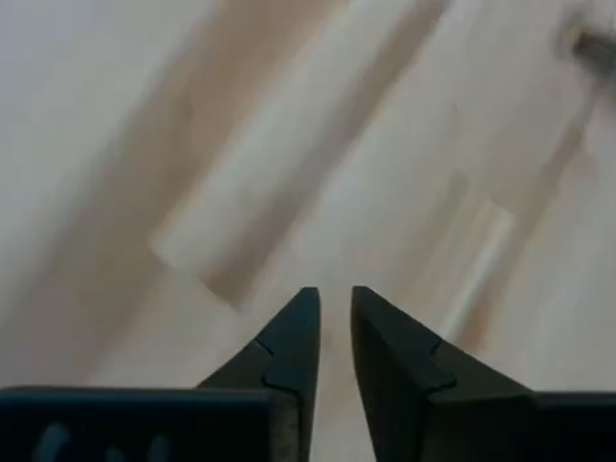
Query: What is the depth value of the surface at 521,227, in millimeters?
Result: Approx. 210 millimeters.
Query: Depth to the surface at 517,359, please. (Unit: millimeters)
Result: Approx. 198 millimeters.
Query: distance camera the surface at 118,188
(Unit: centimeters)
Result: Approx. 16.6 centimeters.
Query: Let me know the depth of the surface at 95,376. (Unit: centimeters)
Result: Approx. 15.4 centimeters.
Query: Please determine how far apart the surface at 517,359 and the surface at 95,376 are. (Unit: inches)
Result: Approx. 7.3 inches.
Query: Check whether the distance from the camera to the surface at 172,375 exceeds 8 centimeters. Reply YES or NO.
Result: YES.
